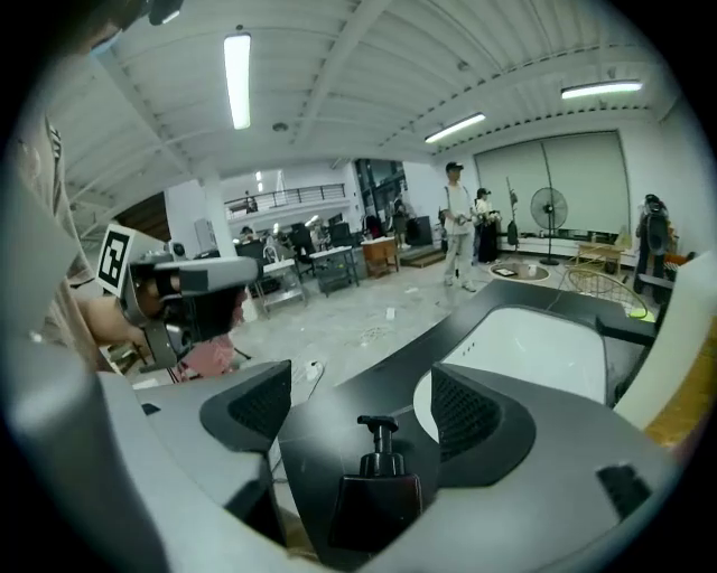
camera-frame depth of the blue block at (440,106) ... No blue block visible.
